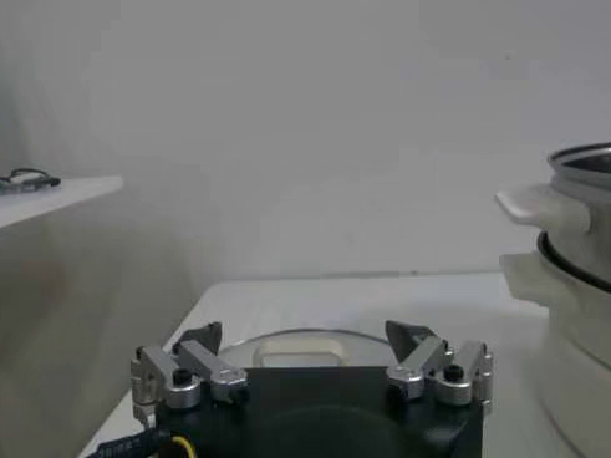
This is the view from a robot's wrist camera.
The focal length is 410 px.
Could you estimate how far pixel (299,88) is from the camera, in cm? Just the number. 63.3
What's the distance between the cover located at (303,355) and pixel (138,239), in cm? Just the number. 46.9
Find the distance between pixel (219,97) and the camera. [cm] Just the number. 64.7
